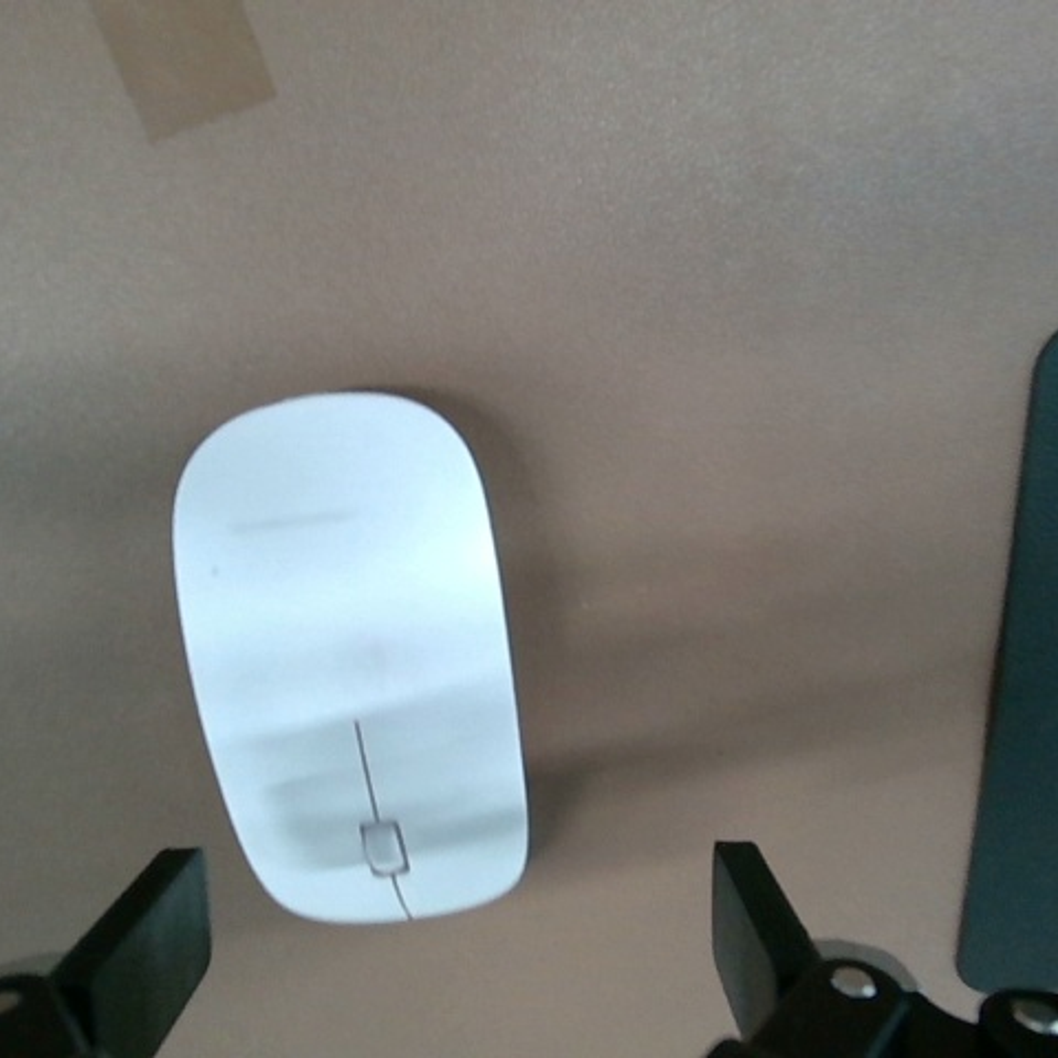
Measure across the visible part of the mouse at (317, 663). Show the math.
Actual span ~ 5.9 cm
Endpoints: (193, 682), (507, 635)
Span in pixels = sqrt((507 - 193)**2 + (682 - 635)**2) = 317 px
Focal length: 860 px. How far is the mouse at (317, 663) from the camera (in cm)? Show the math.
Depth = focal length * actual span / span in pixels = 860 * 5.9 / 317 = 16.0 cm
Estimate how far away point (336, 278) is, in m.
0.16
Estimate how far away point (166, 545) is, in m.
0.17
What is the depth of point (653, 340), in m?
0.16
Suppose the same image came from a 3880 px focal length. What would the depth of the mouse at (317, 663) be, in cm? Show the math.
Depth = focal length * actual span / span in pixels = 3880 * 5.9 / 317 = 72.2 cm
